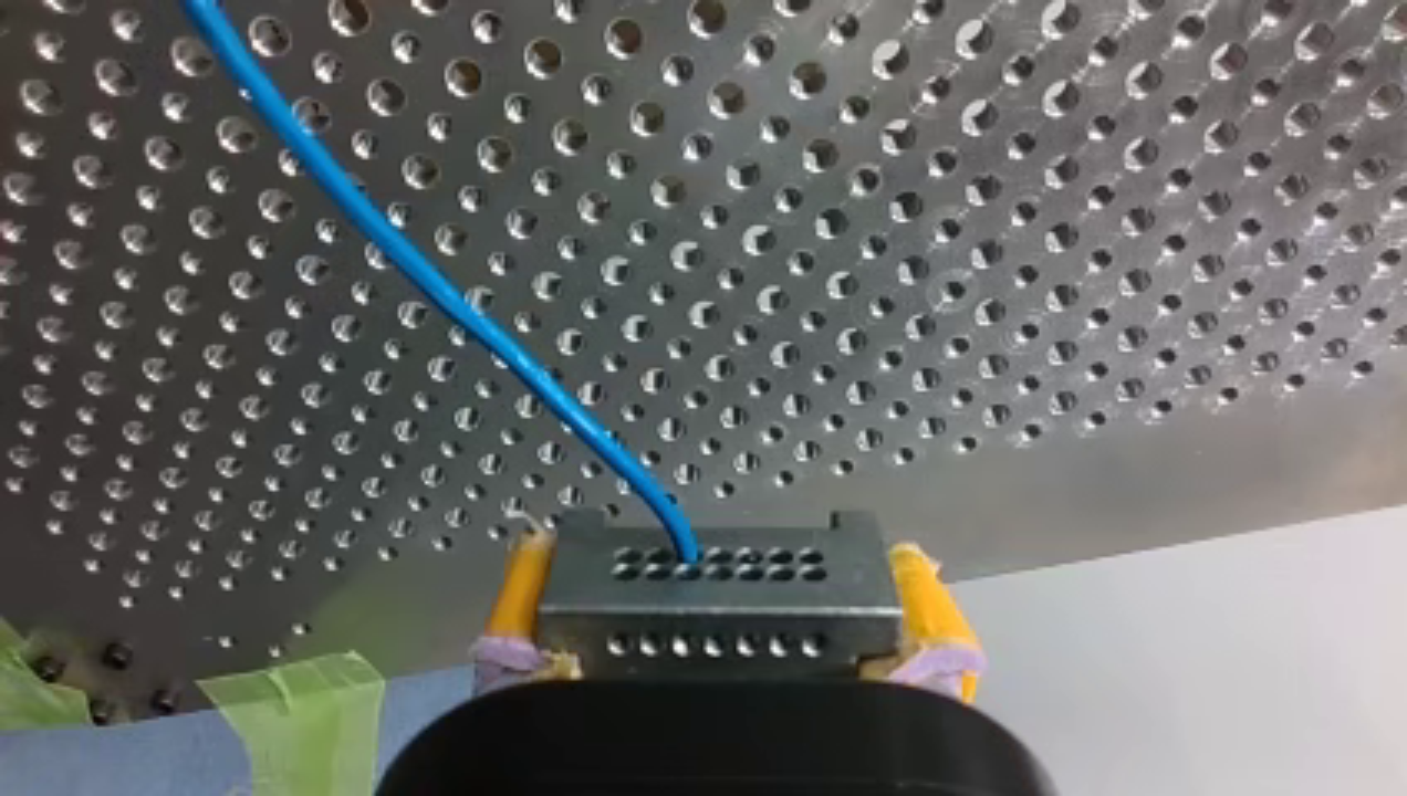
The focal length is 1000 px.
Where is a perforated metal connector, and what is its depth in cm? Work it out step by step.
Location: (778, 608)
Edges: (549, 593), (894, 593)
Size in pixels = 894 - 549 = 345 px
Actual size ≈ 3.8 cm
Depth = focal length × actual size / size in pixels = 1000 × 3.8 / 345 = 11.0 cm
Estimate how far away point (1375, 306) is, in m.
0.291
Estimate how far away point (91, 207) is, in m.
0.261
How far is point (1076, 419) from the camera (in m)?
0.317
